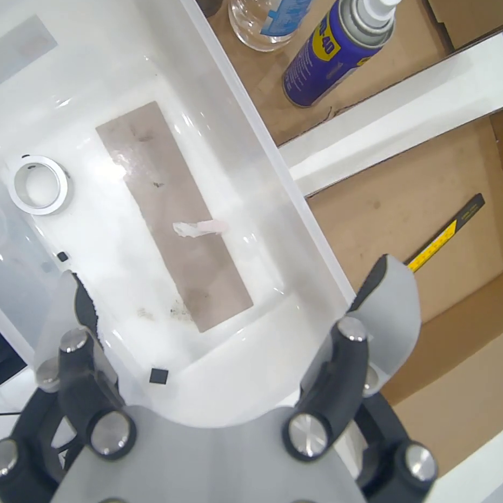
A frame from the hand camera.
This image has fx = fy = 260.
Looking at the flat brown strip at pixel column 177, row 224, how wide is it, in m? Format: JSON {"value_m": 0.057}
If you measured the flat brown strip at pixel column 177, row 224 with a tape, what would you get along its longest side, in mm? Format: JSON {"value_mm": 215}
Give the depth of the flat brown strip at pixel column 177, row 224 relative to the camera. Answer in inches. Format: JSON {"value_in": 9.7}
